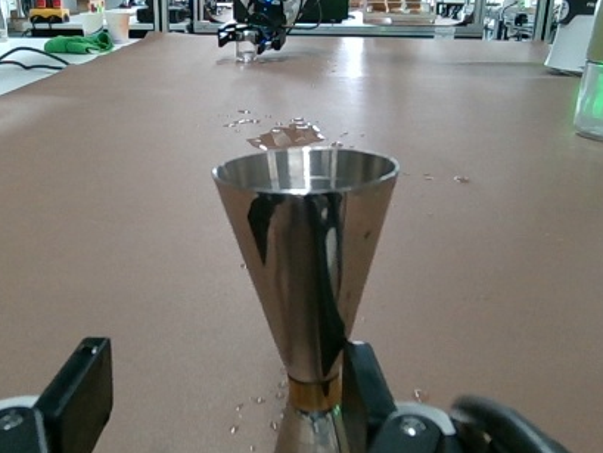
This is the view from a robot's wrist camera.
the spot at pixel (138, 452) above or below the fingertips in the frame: below
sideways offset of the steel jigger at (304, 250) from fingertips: 2.0 cm right
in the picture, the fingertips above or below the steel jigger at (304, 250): below
